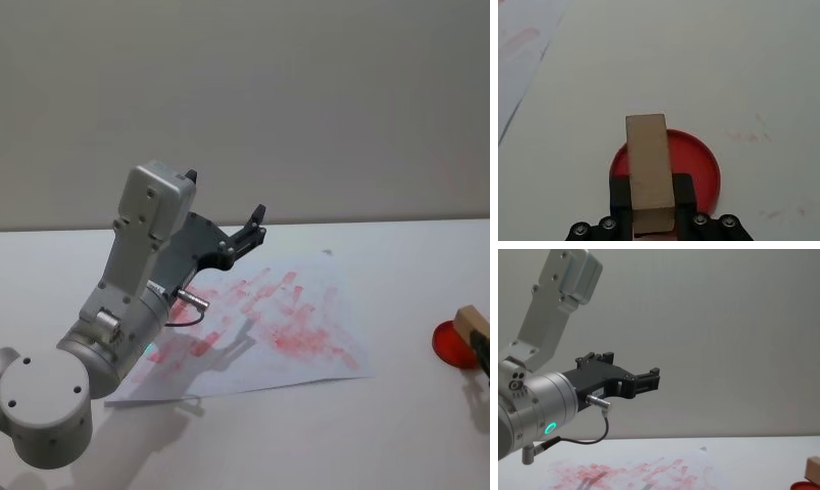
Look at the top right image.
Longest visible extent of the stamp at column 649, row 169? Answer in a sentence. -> The length of the stamp at column 649, row 169 is about 50 mm.
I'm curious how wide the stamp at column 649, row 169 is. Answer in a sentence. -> Width-wise, the stamp at column 649, row 169 comes in at 18 mm.
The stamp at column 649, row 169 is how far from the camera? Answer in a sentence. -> The stamp at column 649, row 169 is at a depth of 170 mm.
